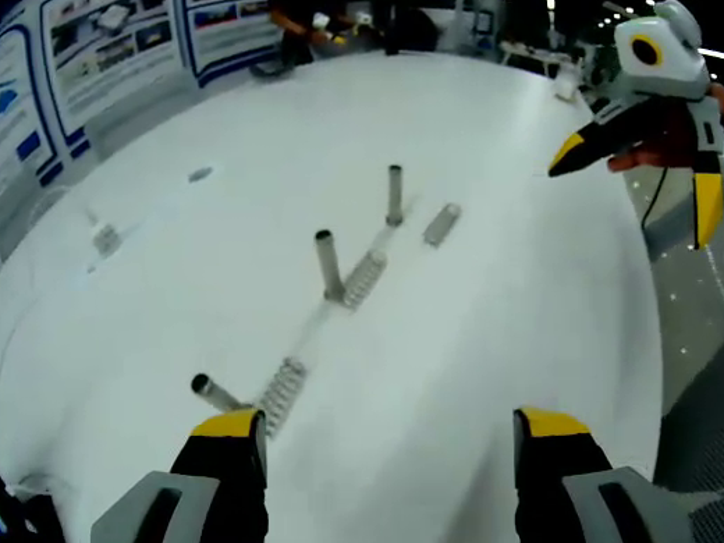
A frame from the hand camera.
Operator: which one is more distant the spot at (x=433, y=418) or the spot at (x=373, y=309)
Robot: spot at (x=373, y=309)
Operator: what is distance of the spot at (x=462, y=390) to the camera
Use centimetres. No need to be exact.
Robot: 16
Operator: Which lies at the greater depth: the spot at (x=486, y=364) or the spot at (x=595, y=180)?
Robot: spot at (x=595, y=180)
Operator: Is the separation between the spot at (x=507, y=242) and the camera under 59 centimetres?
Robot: yep
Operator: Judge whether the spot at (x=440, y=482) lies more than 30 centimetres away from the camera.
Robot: nope
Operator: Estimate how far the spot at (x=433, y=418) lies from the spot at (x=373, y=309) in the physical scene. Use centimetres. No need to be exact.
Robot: 9
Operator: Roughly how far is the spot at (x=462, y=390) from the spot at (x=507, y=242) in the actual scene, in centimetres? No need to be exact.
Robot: 15
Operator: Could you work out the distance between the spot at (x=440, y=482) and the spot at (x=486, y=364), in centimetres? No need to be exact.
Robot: 8
